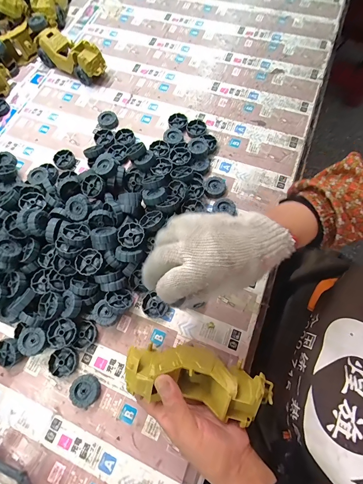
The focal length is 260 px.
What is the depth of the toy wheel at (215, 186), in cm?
45.8
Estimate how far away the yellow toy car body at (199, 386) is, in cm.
30.9
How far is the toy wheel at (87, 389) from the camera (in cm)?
35.5
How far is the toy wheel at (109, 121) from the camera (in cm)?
52.9
